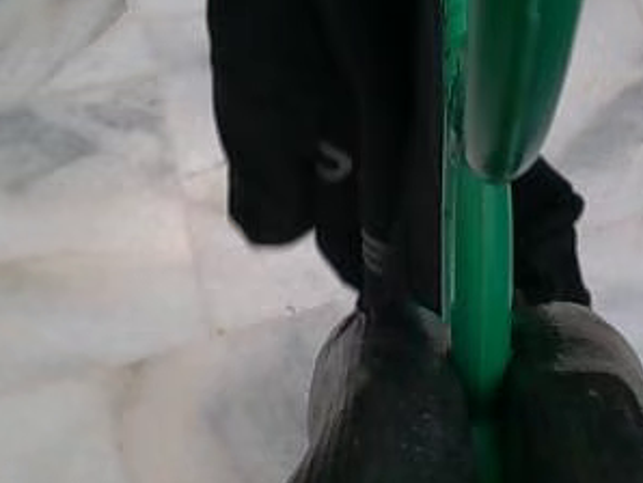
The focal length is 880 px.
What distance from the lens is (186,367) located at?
2.921 feet

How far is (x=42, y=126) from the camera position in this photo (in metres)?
1.03

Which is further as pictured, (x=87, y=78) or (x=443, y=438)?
(x=87, y=78)

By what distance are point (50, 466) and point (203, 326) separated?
196 mm

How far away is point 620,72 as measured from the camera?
1.03 metres

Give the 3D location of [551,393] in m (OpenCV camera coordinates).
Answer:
(0.018, 0.012, 0.068)

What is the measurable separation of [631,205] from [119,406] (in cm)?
58.0

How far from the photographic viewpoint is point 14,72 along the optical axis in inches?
42.14

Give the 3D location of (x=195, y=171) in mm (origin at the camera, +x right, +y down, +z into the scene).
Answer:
(-135, -76, 990)

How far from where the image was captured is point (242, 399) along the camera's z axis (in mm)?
872

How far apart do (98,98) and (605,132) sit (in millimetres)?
584

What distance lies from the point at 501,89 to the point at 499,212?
16 mm

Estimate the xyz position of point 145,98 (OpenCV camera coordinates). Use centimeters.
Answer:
(-19.7, -16.3, 104.0)

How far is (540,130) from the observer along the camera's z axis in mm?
66

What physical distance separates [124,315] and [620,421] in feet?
2.91

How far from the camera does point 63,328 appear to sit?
91.9 cm

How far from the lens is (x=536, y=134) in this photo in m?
0.07

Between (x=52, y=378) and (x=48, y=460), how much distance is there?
0.08 metres

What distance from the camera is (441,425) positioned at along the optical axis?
0.07 meters
